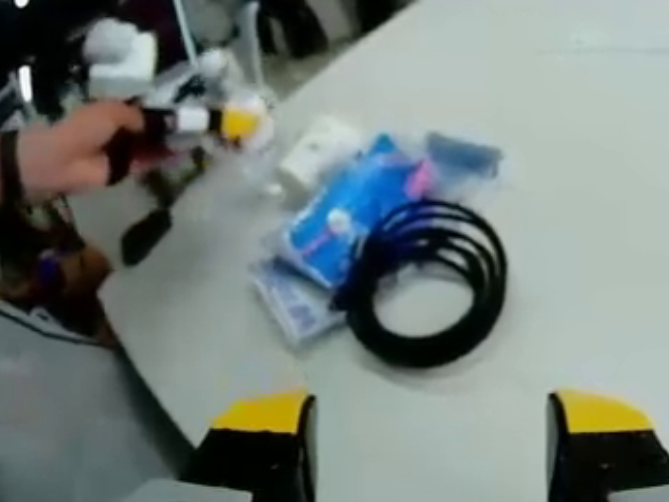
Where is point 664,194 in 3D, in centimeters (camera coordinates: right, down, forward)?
(22.2, -3.5, 21.2)

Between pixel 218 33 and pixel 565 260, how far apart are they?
461.8 cm

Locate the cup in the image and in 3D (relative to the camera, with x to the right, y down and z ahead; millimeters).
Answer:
[318,156], at (-16, -91, 389)

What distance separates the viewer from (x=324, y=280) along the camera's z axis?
29.6cm

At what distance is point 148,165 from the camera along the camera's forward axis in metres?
0.388

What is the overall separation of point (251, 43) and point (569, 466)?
5.397ft

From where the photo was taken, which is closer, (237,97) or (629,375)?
(629,375)

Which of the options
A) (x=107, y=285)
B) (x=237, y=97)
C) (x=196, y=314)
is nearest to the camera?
(x=196, y=314)

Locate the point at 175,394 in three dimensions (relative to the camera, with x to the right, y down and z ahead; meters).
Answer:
(-0.140, 0.123, 0.320)

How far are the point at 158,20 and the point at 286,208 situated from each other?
44.4cm

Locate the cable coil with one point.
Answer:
[423,285]

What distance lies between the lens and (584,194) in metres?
0.252

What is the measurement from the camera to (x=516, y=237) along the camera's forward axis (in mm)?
260

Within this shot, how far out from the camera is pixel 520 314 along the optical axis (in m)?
0.220

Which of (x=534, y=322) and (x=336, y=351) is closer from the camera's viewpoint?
(x=534, y=322)

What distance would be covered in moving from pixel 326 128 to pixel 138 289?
314 mm

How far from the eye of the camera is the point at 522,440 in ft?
0.564

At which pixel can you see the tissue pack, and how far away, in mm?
[338,219], 320 mm

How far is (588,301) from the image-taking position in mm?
200

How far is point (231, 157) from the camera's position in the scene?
2.115 feet
